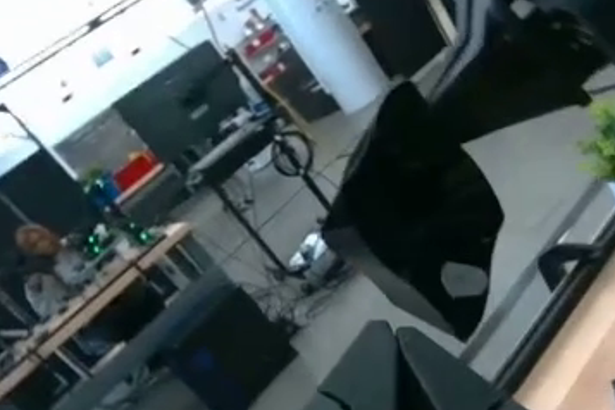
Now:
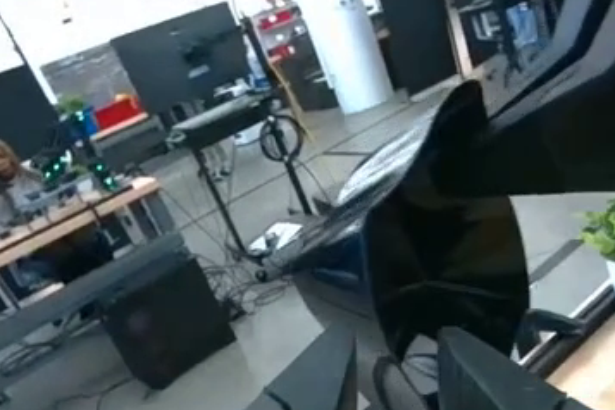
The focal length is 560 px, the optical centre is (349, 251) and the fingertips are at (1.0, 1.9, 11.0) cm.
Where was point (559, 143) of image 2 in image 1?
[474, 102]
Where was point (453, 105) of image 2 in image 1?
[392, 101]
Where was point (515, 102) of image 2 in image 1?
[439, 83]
